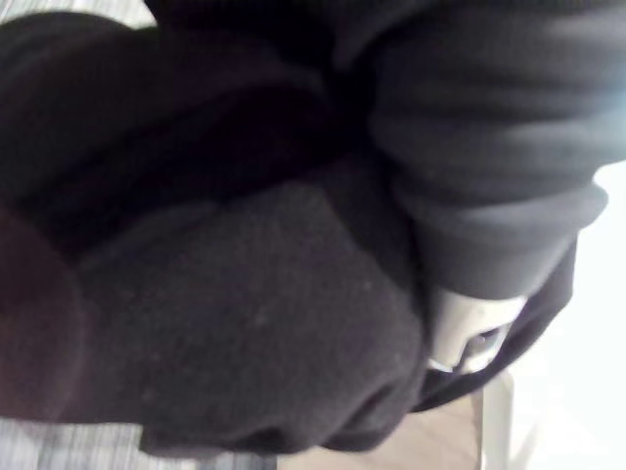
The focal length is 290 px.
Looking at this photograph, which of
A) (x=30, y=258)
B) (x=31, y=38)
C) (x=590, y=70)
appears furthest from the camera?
(x=31, y=38)

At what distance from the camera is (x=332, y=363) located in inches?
2.46

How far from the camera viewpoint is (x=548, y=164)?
49 millimetres

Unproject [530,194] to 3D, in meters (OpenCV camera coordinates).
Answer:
(0.038, -0.009, 0.054)

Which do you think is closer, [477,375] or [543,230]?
[543,230]

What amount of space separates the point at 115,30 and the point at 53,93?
2.2cm

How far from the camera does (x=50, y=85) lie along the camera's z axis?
69 millimetres

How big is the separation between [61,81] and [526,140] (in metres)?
0.099

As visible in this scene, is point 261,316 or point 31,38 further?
point 31,38

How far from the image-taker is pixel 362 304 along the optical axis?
2.47 inches

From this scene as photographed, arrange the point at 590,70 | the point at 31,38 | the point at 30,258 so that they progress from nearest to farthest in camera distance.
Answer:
the point at 590,70
the point at 30,258
the point at 31,38

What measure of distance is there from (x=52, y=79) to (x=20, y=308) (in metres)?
0.053

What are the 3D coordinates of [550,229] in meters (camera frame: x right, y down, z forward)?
(0.044, -0.003, 0.057)

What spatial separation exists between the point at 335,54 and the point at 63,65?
66 millimetres

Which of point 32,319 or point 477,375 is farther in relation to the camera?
point 477,375

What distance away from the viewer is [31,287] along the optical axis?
6.4cm

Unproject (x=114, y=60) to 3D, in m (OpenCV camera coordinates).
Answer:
(-0.048, -0.043, 0.070)

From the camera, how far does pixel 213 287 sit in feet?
0.210

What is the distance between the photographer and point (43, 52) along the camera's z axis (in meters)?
0.075

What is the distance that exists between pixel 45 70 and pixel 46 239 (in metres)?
0.041

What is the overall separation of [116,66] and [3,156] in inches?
1.25

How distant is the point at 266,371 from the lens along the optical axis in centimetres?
6.6

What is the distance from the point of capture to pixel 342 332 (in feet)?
0.205
